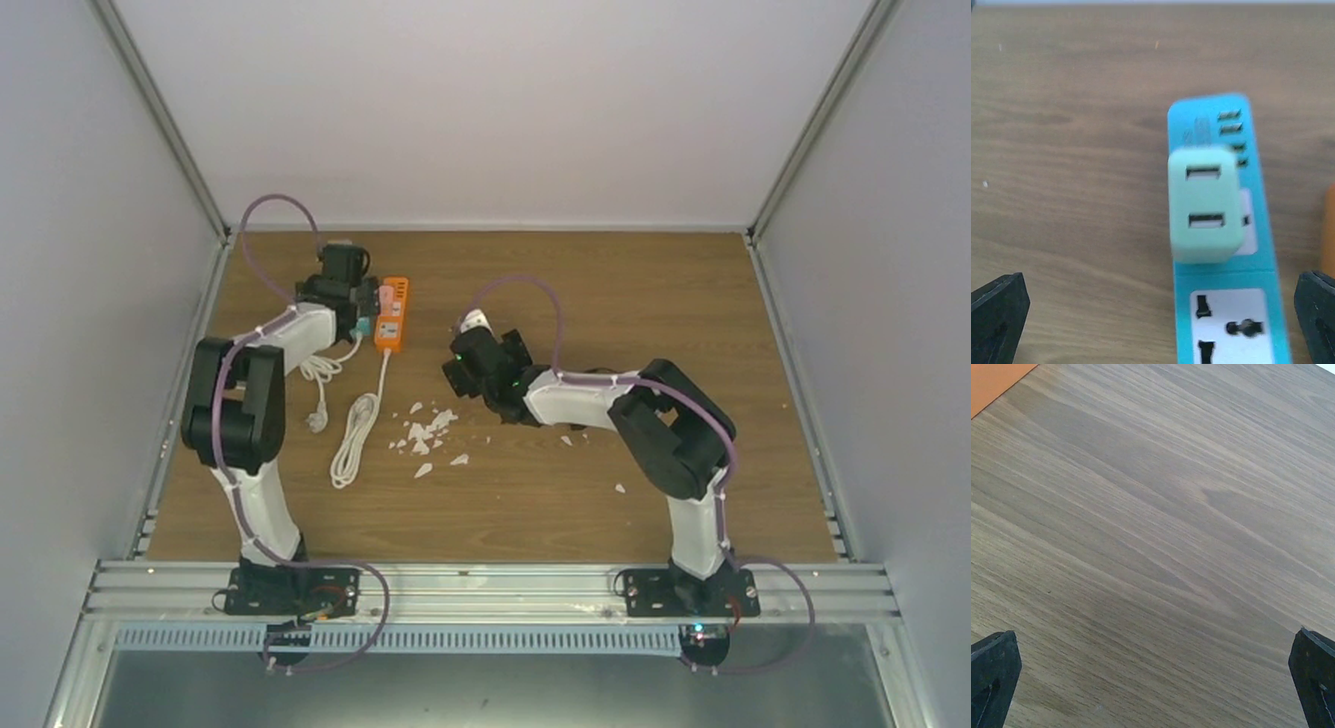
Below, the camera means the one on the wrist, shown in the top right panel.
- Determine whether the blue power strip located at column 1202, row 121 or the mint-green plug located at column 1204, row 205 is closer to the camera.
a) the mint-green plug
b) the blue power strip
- a)
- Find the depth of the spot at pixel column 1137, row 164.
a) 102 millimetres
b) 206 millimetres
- b)
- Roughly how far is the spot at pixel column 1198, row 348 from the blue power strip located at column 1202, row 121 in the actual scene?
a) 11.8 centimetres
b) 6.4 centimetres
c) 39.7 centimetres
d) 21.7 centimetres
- a)
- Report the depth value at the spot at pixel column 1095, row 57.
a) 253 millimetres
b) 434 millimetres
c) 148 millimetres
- a)
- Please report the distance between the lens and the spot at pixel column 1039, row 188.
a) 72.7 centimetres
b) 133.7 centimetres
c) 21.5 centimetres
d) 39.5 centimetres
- c)
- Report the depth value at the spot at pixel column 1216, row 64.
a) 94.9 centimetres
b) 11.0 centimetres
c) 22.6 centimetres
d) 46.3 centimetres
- c)
